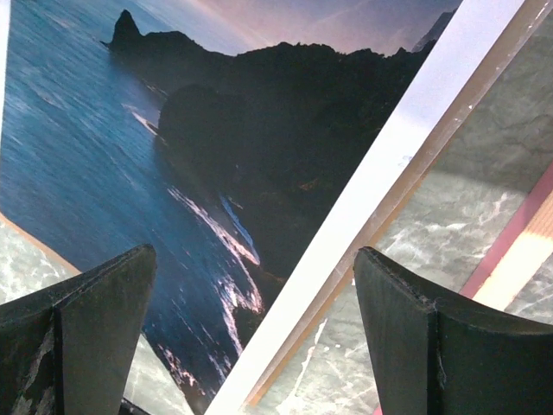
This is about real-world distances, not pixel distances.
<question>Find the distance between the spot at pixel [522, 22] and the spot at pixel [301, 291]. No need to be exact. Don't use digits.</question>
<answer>Seven inches</answer>
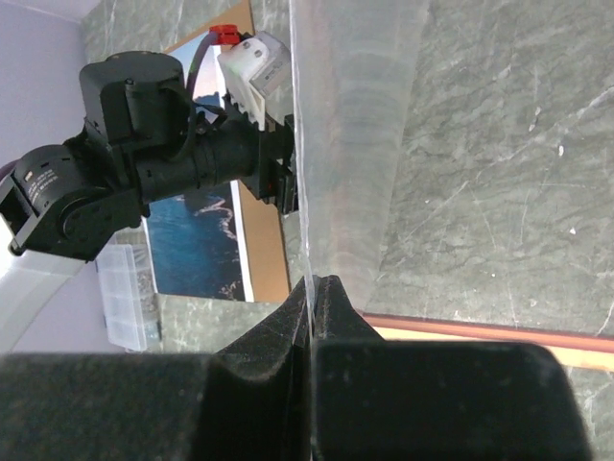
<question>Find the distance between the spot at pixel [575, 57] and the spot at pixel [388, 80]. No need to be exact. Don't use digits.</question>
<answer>Seven inches</answer>
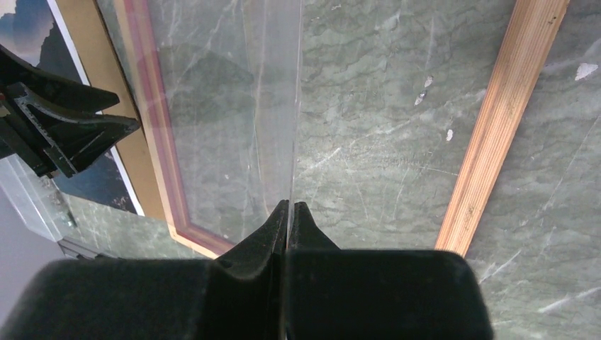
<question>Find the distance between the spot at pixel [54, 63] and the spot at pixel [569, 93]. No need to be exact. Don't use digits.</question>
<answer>Twenty-one inches</answer>
